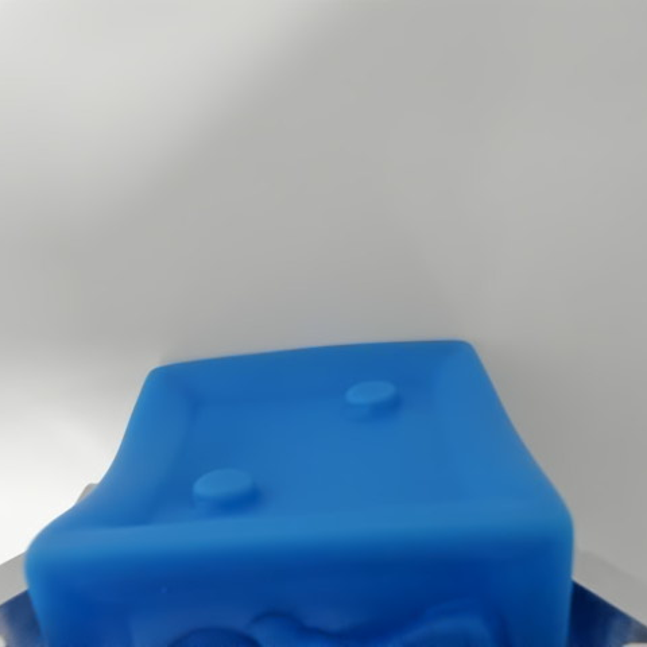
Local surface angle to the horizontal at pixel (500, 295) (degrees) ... 0°
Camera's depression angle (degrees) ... 73°
